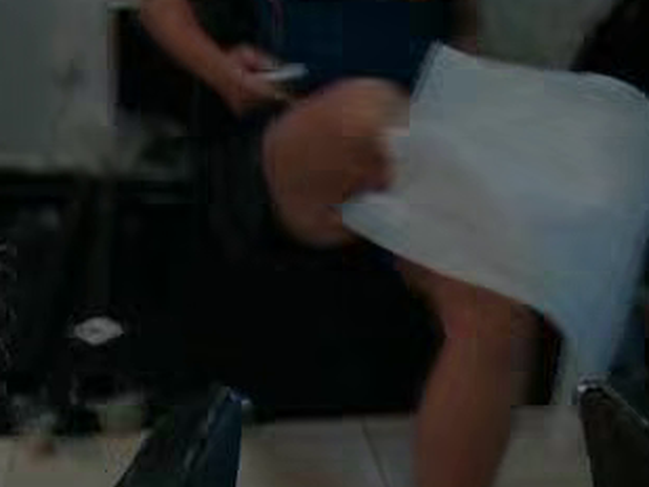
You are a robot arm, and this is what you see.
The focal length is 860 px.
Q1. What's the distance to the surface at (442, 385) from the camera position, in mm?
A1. 930mm

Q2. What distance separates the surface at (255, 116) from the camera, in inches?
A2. 44.2in

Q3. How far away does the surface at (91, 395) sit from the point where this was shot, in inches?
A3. 49.0in

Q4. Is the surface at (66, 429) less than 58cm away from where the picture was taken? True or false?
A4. false

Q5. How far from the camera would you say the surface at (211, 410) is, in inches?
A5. 3.9in

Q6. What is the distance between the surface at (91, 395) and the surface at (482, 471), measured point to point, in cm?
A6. 60.4cm

